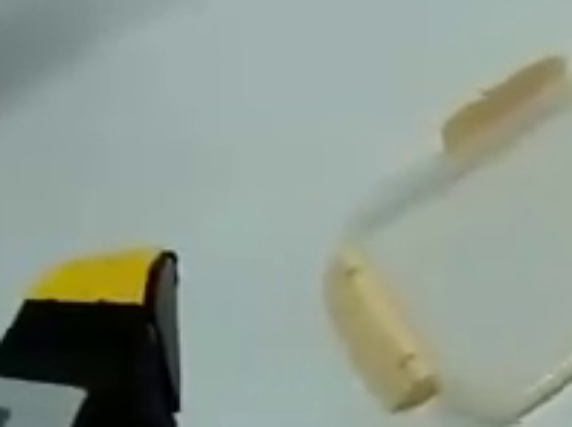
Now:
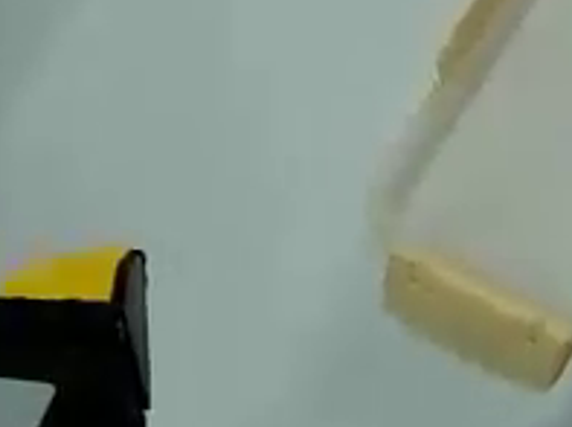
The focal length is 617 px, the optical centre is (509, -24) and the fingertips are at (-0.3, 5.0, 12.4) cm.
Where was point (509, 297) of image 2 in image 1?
[404, 329]
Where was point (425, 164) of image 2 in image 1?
[406, 206]
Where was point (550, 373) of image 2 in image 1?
[402, 399]
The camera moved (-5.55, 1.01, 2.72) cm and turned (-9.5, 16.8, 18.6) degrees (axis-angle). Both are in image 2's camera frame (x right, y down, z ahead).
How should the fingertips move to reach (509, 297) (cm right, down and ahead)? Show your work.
In image 1: (404, 329)
Lens distortion: noticeable, but triangulation still works here
Without the rotation = (404, 329) rotated by (9.5, -16.8, -18.6) degrees = (329, 266)
Parallax in x = 329 - 509 = -180 px
Pixels from centre = 329 - 509 = -180 px
Depth = (focal length * move right - pixels from centre * move ahead) / parallax = (617 * (-5.55) - (-180) * 2.72) / (-180) = (-3424.35 - (-489.6)) / (-180) = -2934.75 / (-180) = 16.3 cm
Right of the camera ≈ 0.0 cm
Down from the camera ≈ 9.4 cm
Offset = (right, down, depth) - fingertips = (0.0, 9.4, 16.3) - (-0.3, 5.0, 12.4) = (0.3, 4.4, 3.9) cm
Would closing now pinch that exact spot? no
